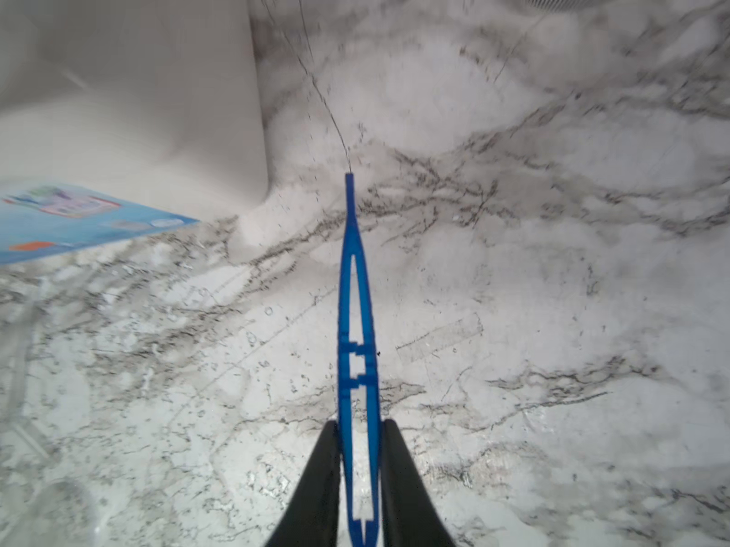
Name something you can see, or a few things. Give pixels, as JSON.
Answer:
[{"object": "dark blue forceps", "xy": [352, 284]}]

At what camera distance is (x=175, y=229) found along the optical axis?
0.234 m

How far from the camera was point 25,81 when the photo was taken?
71 millimetres

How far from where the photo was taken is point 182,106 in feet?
0.384

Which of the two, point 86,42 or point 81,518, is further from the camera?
point 81,518

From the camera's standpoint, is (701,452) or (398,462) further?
(701,452)

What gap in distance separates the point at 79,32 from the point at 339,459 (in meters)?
0.121

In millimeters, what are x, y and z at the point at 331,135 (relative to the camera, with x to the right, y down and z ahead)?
(-25, -97, 224)

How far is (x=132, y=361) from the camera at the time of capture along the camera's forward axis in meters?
0.231

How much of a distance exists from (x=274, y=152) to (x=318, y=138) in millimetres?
35

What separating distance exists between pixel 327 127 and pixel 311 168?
3.1 centimetres

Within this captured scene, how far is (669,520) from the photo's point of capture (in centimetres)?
18.4

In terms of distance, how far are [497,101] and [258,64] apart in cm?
18.2

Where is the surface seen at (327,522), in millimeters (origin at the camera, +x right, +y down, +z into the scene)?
(-8, 49, 66)

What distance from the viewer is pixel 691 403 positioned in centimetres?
18.6

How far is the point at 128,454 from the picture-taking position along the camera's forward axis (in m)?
0.227

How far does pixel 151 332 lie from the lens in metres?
0.231

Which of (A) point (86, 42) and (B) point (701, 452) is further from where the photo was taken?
(B) point (701, 452)
